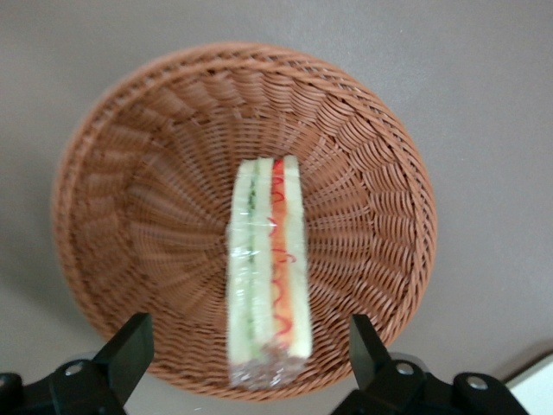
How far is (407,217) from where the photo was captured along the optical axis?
0.26m

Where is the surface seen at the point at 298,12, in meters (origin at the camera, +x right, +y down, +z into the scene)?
(0.015, -0.152, 0.254)

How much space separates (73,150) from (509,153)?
1.123 ft

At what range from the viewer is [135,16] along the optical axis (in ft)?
0.85

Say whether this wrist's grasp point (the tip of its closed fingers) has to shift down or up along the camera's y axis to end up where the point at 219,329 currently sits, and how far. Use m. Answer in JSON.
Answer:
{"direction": "down", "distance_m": 0.063}

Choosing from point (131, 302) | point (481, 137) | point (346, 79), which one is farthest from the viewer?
point (131, 302)

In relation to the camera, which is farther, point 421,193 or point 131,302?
point 131,302

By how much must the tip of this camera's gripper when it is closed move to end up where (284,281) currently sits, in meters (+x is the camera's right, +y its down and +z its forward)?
(0.016, -0.009, 0.046)

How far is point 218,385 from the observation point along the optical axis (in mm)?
303

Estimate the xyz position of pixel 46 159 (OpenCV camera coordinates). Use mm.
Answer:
(-209, -47, 299)

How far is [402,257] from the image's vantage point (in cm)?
27.0

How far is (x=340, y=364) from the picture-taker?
29.5 cm

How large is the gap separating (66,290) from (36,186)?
0.357ft

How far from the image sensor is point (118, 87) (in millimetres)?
220

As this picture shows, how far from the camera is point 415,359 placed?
1.142 feet

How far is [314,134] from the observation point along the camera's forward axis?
275 millimetres

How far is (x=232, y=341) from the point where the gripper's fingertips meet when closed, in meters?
0.04

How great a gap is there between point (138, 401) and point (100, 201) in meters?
0.25

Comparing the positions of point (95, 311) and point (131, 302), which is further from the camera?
point (131, 302)

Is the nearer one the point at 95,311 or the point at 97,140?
the point at 97,140

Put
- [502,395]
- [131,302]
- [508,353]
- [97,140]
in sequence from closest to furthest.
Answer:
[502,395] < [97,140] < [131,302] < [508,353]

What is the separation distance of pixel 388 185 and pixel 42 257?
33.2cm

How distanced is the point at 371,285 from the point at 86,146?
0.25 meters

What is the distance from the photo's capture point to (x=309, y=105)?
9.72 inches

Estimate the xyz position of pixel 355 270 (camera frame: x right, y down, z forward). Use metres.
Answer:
(0.070, 0.053, 0.306)

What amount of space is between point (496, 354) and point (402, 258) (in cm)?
18.0

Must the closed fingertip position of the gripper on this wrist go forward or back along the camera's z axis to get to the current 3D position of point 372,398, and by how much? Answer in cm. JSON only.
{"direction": "back", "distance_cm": 7.8}
